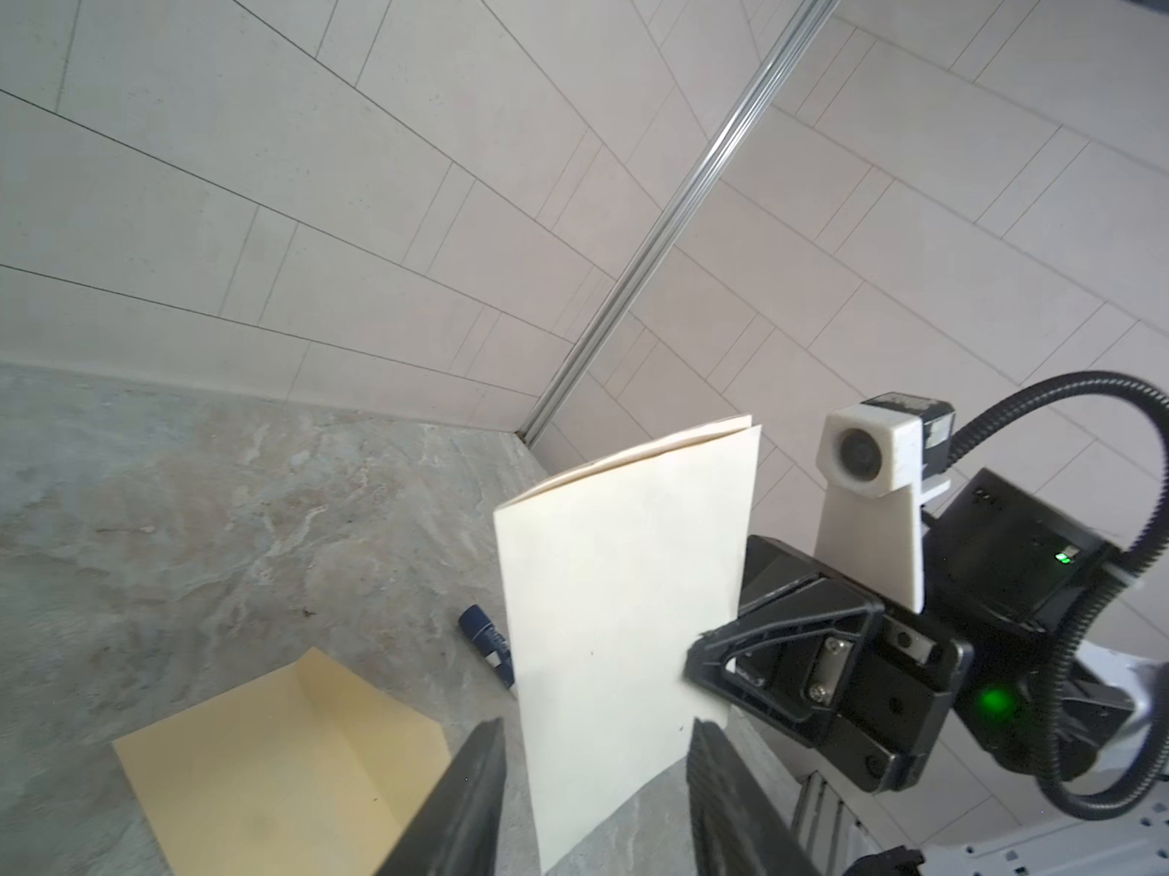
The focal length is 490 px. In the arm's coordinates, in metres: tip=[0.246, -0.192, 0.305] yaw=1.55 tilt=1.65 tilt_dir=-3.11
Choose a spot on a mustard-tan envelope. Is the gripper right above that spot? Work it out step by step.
Mustard-tan envelope: at (278, 749)
Where the gripper would land: below the picture
Gap right in the picture ≈ -0.059 m
Gap up in the picture ≈ 0.178 m
Picture right, in the arm's axes = (cos(yaw), sin(yaw)) = (cos(1.55), sin(1.55)) = (0.021, 1.000)
Picture up, in the arm's axes = (-sin(yaw), cos(yaw)) = (-1.000, 0.021)
Move = gap right × picture right + gap up × picture up = -0.059 × (0.021, 1.000) + 0.178 × (-1.000, 0.021) = (-0.179, -0.055) m
Goal = tip + move = (0.246, -0.192) + (-0.179, -0.055) = (0.067, -0.247) m
Length of the move = √((-0.179)² + (-0.055)²) = 0.187 m
Lined up (within 0.02 m)? 0.187 ≥ 0.02, so no
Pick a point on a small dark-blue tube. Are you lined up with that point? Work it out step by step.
Small dark-blue tube: at (485, 642)
Where the gripper would land: below the picture
Gap right in the picture ≈ 0.054 m
Gap up in the picture ≈ 0.330 m
Picture right, in the arm's axes = (cos(yaw), sin(yaw)) = (cos(1.55), sin(1.55)) = (0.021, 1.000)
Picture up, in the arm's axes = (-sin(yaw), cos(yaw)) = (-1.000, 0.021)
Move = gap right × picture right + gap up × picture up = 0.054 × (0.021, 1.000) + 0.330 × (-1.000, 0.021) = (-0.329, 0.061) m
Goal = tip + move = (0.246, -0.192) + (-0.329, 0.061) = (-0.083, -0.131) m
Length of the move = √((-0.329)² + 0.061²) = 0.335 m
Lined up (within 0.02 m)? 0.335 ≥ 0.02, so no
